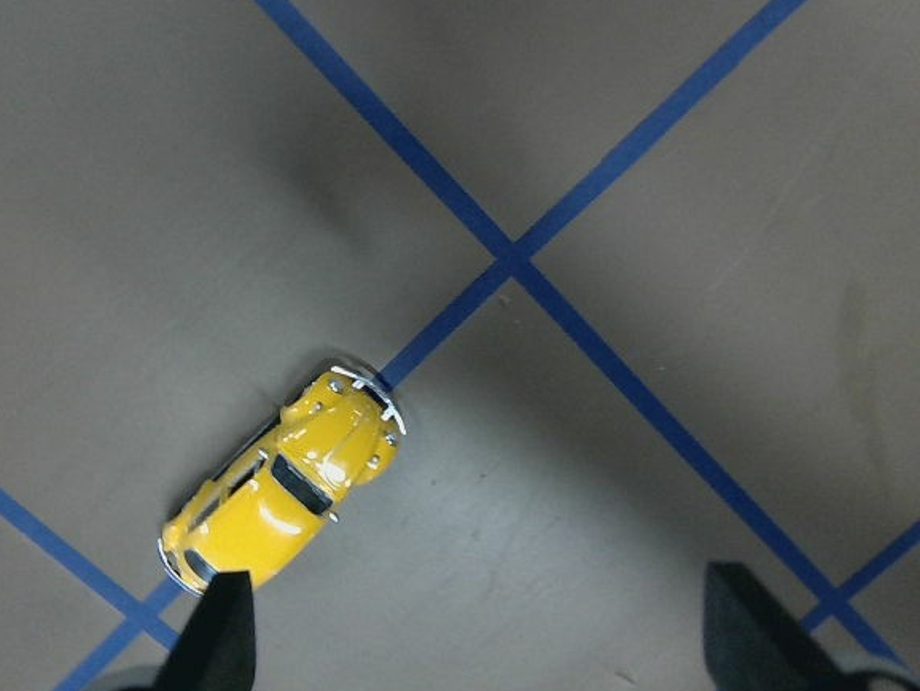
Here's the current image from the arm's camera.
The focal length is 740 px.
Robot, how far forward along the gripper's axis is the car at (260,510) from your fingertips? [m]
0.132 meters

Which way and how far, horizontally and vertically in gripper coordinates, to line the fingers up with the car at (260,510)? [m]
0.075 meters left; 0.032 meters down

